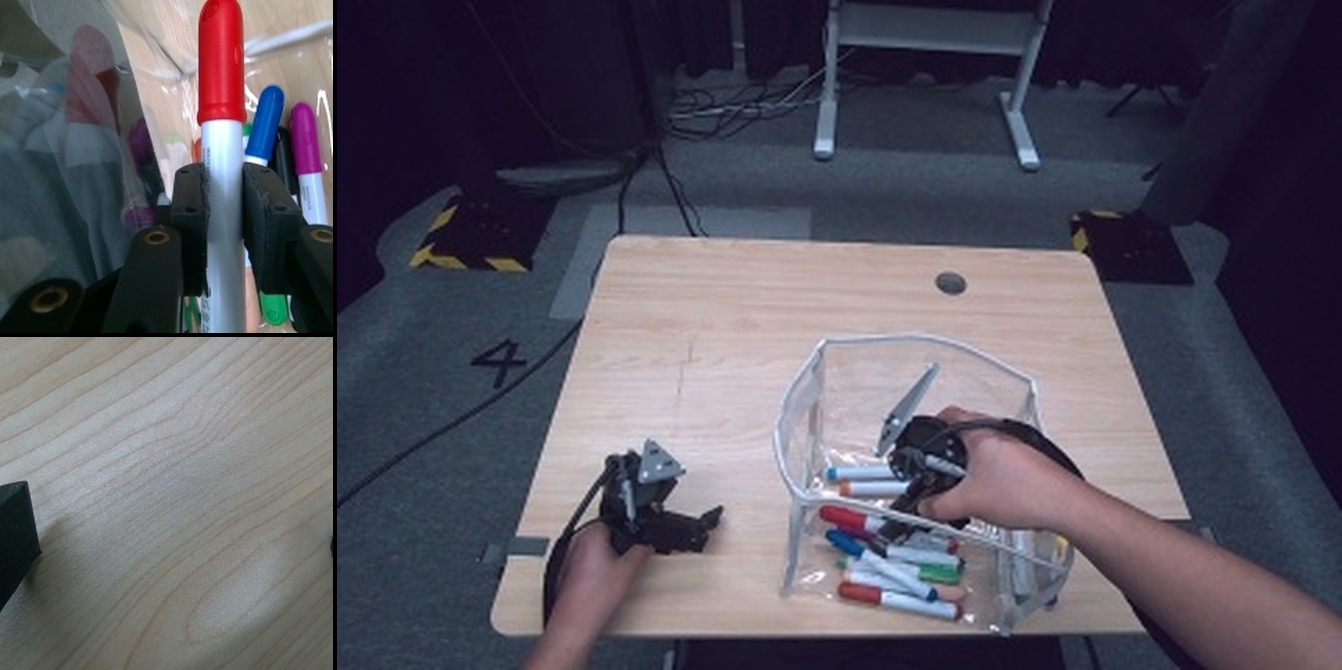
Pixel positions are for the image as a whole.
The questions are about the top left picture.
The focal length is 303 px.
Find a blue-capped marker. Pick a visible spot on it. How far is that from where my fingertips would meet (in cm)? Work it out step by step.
Where the fingertips would meet: at (221, 184), depth ≈ 11.2 cm
Blue-capped marker: at (265, 115), depth ≈ 19.3 cm
Ahead = object depth - fingertip depth = 19.3 - 11.2 = 8.1 cm
Right of the fingertips ≈ 3.5 cm
Down from the fingertips ≈ -3.9 cm
Distance = sqrt(ahead^2 + right^2 + down^2) = sqrt(8.1^2 + 3.5^2 + (-3.9)^2) = 9.6 cm
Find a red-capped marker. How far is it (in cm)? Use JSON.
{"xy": [221, 63], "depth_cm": 11.0}
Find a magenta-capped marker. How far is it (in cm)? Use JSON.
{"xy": [305, 136], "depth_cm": 19.2}
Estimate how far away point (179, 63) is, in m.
0.233
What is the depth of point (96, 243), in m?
0.260
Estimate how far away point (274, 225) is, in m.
0.076
